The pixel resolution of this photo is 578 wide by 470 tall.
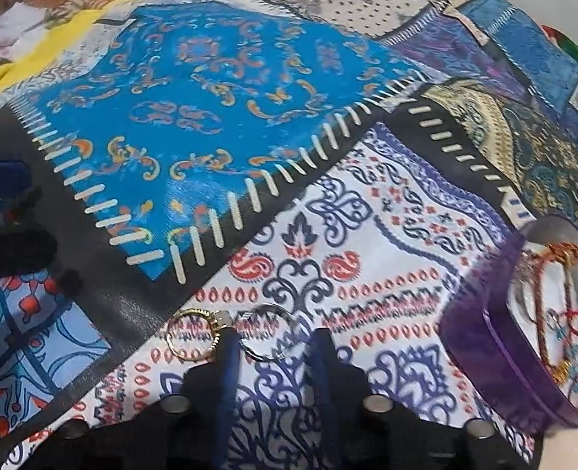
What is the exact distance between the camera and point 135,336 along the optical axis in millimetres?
113

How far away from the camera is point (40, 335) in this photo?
10.2 cm

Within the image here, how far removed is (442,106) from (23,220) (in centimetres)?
23.1

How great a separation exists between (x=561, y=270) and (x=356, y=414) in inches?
4.86

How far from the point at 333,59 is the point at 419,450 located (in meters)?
0.24

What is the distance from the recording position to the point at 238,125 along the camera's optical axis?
0.531 ft

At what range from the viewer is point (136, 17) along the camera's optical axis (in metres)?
0.24

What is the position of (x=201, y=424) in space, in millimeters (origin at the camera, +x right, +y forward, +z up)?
(-20, 70, -45)

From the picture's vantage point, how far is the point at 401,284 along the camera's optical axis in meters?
0.14

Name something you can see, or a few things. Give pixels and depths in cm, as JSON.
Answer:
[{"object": "bed", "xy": [193, 111], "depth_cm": 15.5}]

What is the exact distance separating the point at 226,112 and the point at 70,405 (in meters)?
0.15

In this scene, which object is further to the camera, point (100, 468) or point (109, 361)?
point (109, 361)

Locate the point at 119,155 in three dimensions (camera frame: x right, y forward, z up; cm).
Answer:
(-7.2, 13.1, 3.5)

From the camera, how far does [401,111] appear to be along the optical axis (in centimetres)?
18.1

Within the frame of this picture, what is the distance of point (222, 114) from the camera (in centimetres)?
16.2

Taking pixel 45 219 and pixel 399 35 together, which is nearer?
pixel 45 219

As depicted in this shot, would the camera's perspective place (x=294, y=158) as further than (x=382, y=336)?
Yes

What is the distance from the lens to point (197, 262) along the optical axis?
0.13m
